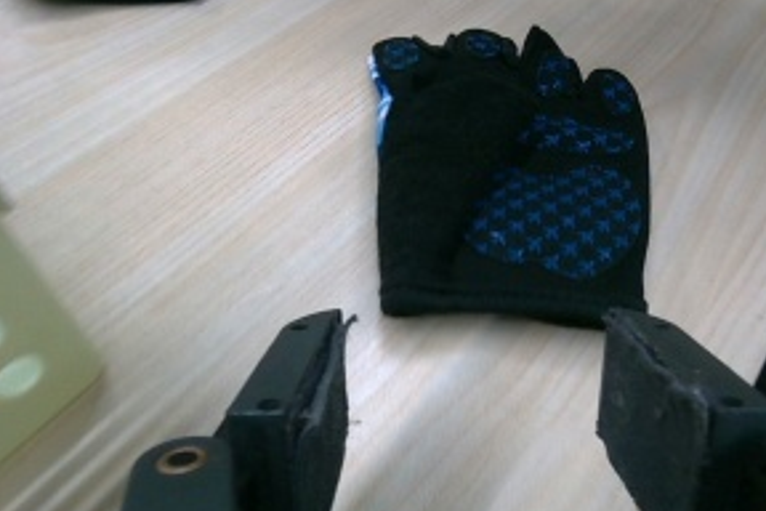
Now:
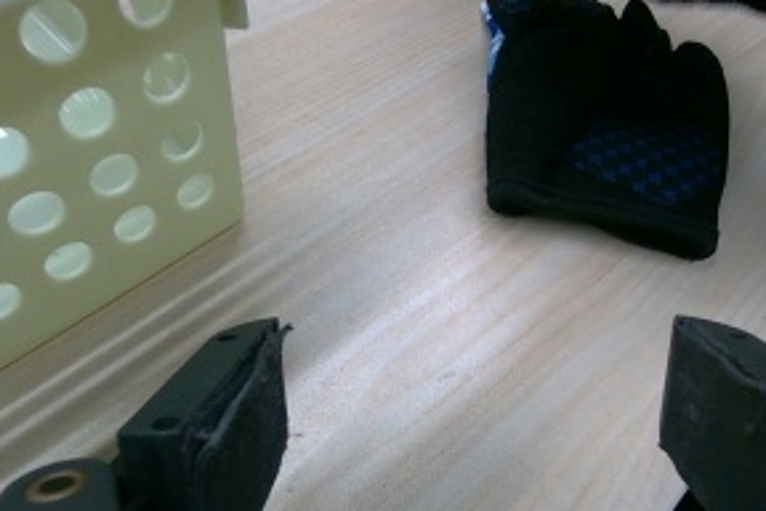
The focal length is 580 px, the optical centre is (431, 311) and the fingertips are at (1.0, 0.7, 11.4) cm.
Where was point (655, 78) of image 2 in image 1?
[564, 120]
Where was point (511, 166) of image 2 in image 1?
[402, 266]
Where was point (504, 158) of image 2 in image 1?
[393, 257]
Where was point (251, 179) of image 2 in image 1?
[113, 319]
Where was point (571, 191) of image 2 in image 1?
[473, 284]
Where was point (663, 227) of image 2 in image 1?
[582, 311]
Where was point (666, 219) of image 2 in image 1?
[584, 302]
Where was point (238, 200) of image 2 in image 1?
[96, 352]
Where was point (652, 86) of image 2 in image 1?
[561, 130]
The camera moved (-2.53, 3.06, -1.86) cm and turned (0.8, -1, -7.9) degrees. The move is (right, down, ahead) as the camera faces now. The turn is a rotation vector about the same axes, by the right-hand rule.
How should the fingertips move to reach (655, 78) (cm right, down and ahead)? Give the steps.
Match in image 1: (564, 120)
Lens distortion: small
Without the rotation = (564, 120) rotated by (-0.8, 1, 7.9) degrees = (599, 149)
Disparity in y = 149 - 78 = 71 px
Pixels from centre = 149 - 311 = -162 px
Depth = (focal length * move down - pixels from centre * move ahead) / disparity = (580 * 3.06 - (-162) * (-1.86)) / 71 = (1774.8 - 301.32) / 71 = 1473.48 / 71 = 20.8 cm
Right of the camera = (x - centre x) * depth / focal length = (655 - 431) * 20.8 / 580 = 8.0 cm
Down from the camera = (y - centre y) * depth / focal length = (78 - 311) * 20.8 / 580 = -8.4 cm
Offset = (right, down, depth) - fingertips = (8.0, -8.4, 20.8) - (1.0, 0.7, 11.4) = (7.0, -9.1, 9.4) cm
Is that point where the fingertips would close? no
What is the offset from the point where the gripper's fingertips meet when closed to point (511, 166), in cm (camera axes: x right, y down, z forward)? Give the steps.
Match in image 1: (402, 266)
Lens distortion: small
Without the rotation = (402, 266) rotated by (-0.8, 1, 7.9) degrees = (418, 271)
Disparity in y = 271 - 166 = 105 px
Pixels from centre = 271 - 311 = -40 px
Depth = (focal length * move down - pixels from centre * move ahead) / disparity = (580 * 3.06 - (-40) * (-1.86)) / 105 = (1774.8 - 74.4) / 105 = 1700.4 / 105 = 16.2 cm
Right of the camera = (x - centre x) * depth / focal length = (511 - 431) * 16.2 / 580 = 2.2 cm
Down from the camera = (y - centre y) * depth / focal length = (166 - 311) * 16.2 / 580 = -4.0 cm
Offset = (right, down, depth) - fingertips = (2.2, -4.0, 16.2) - (1.0, 0.7, 11.4) = (1.2, -4.7, 4.8) cm
Is that point where the fingertips would close? no
